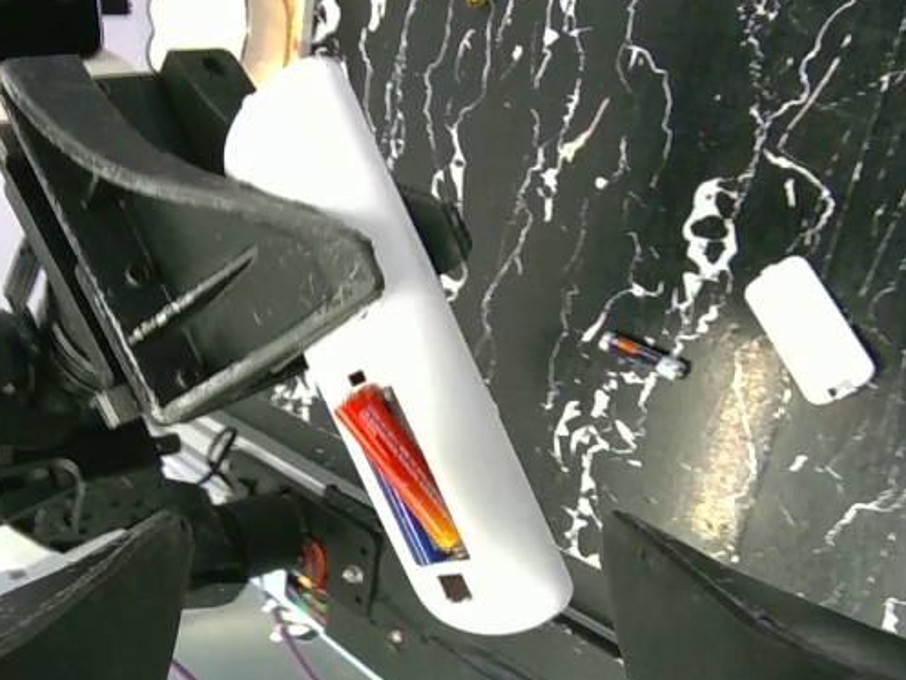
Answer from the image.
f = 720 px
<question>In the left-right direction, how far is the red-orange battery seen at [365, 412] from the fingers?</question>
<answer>left by 8 mm</answer>
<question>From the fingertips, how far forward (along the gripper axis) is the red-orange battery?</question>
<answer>29 mm</answer>
